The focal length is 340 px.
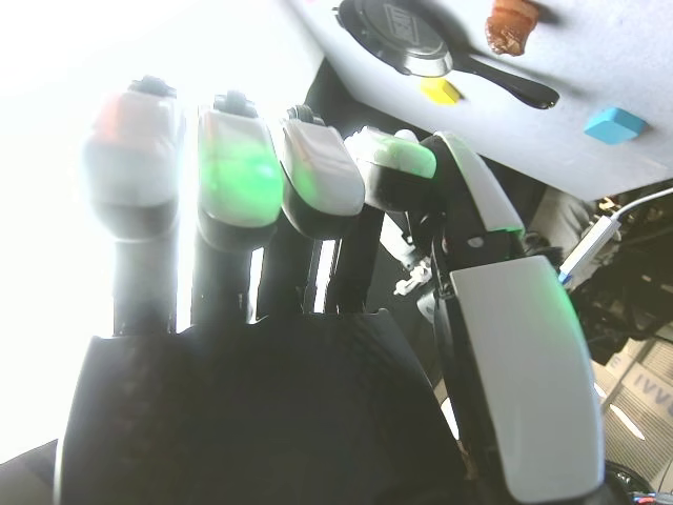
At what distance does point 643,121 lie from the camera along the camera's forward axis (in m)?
0.33

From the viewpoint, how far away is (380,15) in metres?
0.37

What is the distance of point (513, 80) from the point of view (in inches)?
14.27

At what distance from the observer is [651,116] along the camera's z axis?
0.32 metres

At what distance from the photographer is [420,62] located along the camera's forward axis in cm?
40.3
